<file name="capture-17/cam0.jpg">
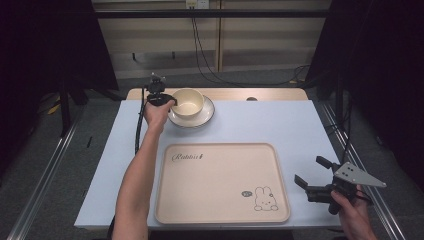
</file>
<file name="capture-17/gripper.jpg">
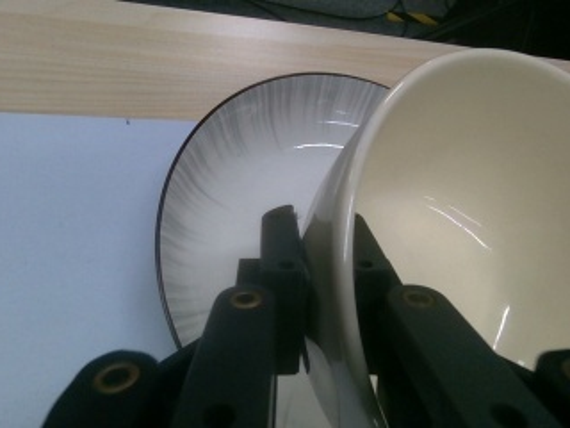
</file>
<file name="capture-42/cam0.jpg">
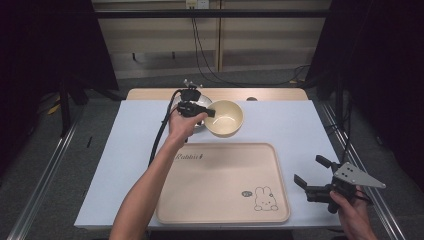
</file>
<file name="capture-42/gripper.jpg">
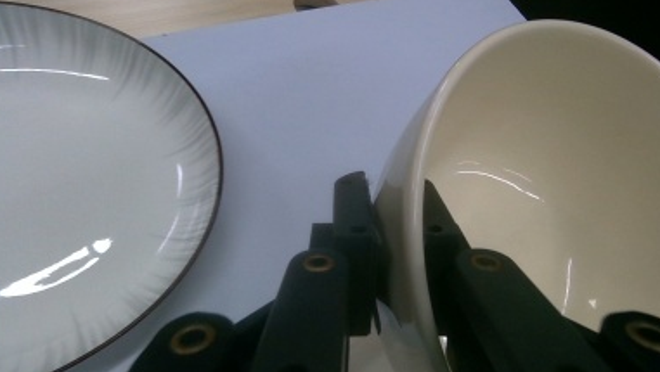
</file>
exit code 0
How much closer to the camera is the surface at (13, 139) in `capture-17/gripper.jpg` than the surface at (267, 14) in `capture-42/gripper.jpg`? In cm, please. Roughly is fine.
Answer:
16 cm
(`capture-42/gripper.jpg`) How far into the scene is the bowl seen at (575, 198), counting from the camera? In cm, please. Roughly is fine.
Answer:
12 cm
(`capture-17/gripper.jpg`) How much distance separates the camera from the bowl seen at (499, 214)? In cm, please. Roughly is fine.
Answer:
12 cm
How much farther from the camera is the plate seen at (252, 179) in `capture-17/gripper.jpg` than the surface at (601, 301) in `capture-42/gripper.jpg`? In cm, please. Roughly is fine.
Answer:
7 cm
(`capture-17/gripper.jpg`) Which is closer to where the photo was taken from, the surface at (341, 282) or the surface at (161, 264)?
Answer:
the surface at (341, 282)
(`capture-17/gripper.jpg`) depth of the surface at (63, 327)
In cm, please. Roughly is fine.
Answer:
14 cm
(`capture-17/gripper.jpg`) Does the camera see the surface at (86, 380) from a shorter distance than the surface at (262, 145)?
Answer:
yes
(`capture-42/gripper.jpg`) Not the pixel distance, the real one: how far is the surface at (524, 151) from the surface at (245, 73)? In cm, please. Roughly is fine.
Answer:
19 cm
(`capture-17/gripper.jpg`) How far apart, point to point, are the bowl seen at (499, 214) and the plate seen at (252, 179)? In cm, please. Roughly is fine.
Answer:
10 cm
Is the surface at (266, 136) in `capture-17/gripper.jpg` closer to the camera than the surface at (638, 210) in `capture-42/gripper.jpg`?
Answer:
no
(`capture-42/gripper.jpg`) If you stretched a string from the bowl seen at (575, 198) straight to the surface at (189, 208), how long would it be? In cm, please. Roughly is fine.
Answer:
16 cm
